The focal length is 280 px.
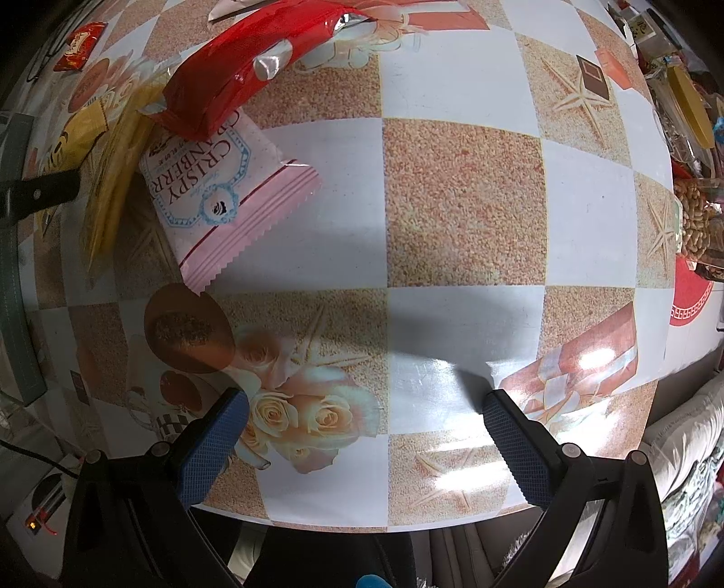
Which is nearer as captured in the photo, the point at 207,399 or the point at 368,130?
the point at 368,130

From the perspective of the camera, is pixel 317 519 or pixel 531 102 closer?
pixel 531 102

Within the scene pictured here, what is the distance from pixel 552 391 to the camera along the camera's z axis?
0.373 feet

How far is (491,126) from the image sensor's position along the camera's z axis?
0.085 m

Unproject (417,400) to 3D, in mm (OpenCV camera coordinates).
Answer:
(23, 39, 114)

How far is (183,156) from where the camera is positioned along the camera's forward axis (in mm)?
80

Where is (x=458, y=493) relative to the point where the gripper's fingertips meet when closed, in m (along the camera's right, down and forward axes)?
(0.054, 0.071, 0.002)

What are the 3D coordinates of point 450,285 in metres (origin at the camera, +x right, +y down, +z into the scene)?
(0.032, -0.009, 0.101)

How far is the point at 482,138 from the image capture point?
0.086 meters

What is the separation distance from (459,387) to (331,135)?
0.113 meters

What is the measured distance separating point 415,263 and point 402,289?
0.011 m

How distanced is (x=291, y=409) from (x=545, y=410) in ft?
0.416

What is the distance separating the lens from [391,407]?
0.376 feet

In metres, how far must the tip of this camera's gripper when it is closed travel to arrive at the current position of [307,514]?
0.098

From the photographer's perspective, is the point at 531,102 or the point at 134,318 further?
the point at 134,318

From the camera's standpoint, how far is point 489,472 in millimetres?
127

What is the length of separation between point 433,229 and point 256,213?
6.4 cm

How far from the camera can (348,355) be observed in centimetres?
10.9

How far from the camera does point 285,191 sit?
9.1 cm

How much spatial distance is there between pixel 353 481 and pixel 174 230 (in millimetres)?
145

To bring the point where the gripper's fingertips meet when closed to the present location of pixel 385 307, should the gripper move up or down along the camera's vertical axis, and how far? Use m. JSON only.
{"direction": "up", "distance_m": 0.037}

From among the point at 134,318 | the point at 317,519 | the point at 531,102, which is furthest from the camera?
the point at 317,519

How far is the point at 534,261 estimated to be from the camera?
0.098 metres

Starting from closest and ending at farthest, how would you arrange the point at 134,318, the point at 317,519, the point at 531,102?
1. the point at 531,102
2. the point at 134,318
3. the point at 317,519

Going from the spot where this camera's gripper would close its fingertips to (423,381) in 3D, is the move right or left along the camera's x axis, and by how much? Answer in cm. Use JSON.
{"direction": "right", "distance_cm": 2.4}

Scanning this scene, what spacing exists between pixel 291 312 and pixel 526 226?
99 mm

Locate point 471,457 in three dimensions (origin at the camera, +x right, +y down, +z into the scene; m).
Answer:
(0.056, 0.078, 0.123)
